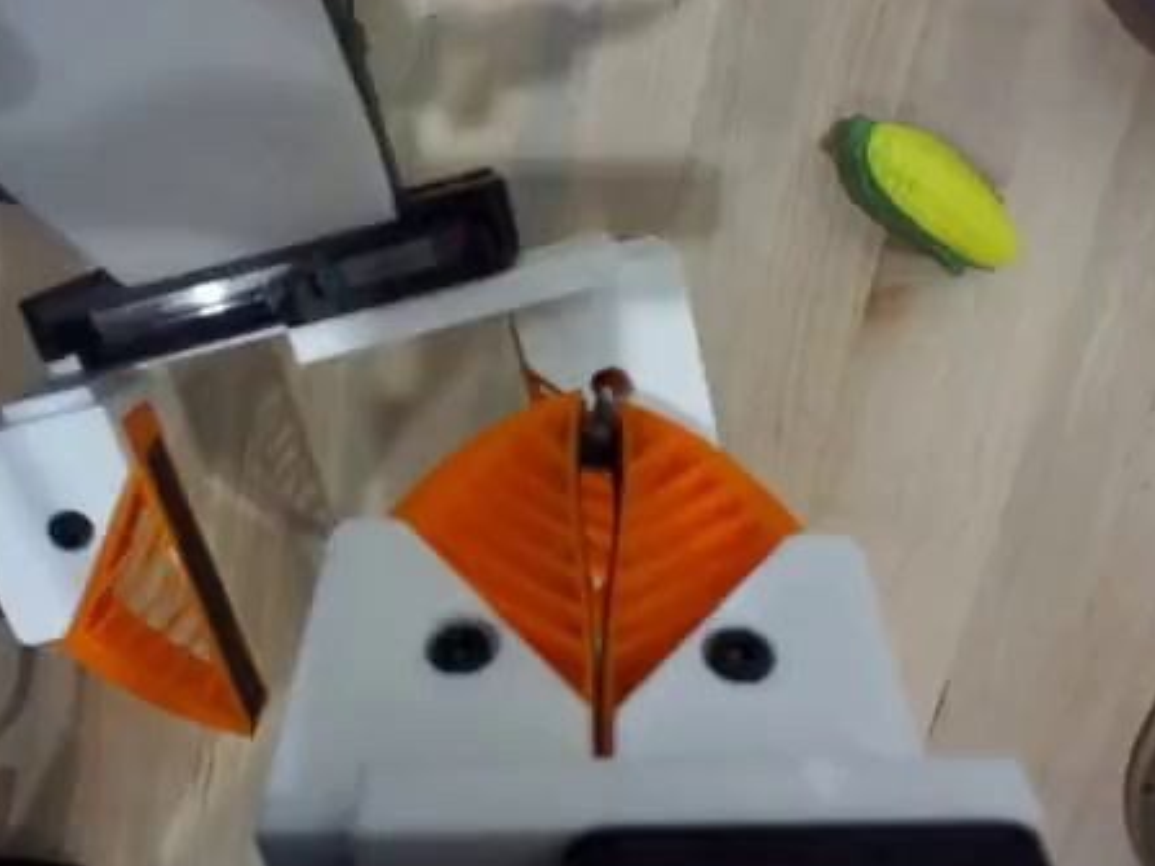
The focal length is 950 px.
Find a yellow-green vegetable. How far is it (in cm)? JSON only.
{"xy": [918, 190], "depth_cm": 36.8}
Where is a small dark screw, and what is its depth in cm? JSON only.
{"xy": [735, 650], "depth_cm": 12.5}
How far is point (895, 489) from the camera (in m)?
0.43
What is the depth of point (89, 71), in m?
0.13
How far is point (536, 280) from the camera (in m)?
0.20
